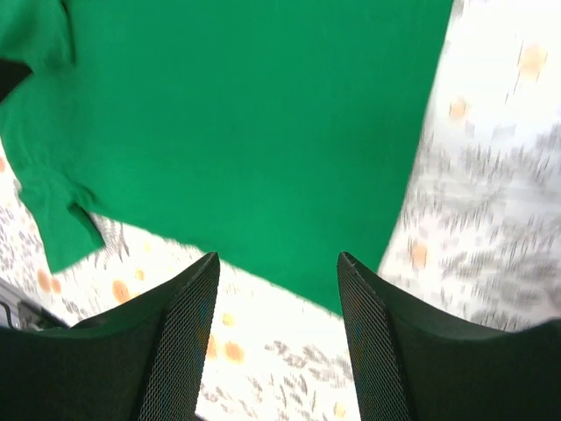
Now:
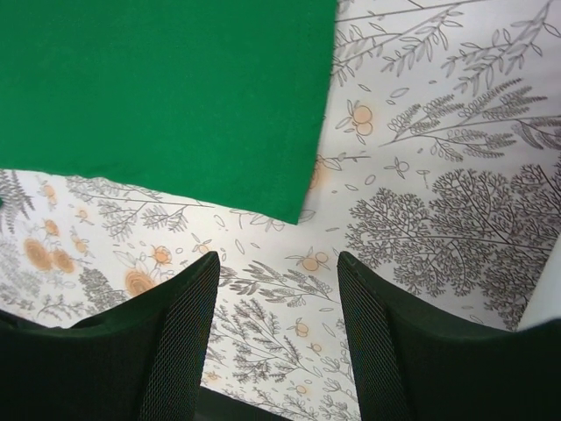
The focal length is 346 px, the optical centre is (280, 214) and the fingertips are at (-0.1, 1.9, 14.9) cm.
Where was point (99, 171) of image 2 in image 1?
[193, 241]
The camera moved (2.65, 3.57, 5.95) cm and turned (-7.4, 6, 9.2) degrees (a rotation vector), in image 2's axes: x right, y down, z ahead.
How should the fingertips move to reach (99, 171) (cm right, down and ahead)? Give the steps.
In image 1: (193, 241)
Lens distortion: small
Corrected for the turn = (193, 241) rotated by (7.4, -6, -9.2) degrees = (156, 213)
Parallax in x = 156 − 99 = 57 px
Pixels from centre = 156 − 280 = -124 px
Depth = (focal length × move right − pixels from centre × move ahead) ÷ parallax = (346 × 2.65 − (-124) × 5.95) ÷ 57 = (916.9 − (-737.8)) ÷ 57 = 1654.7 ÷ 57 = 29.0 cm
Right of the camera ≈ -15.3 cm
Down from the camera ≈ -3.7 cm
Offset = (right, down, depth) − fingertips = (-15.3, -3.7, 29.0) − (-0.1, 1.9, 14.9) = (-15.2, -5.6, 14.1) cm
Would the fingertips close on that exact spot? no
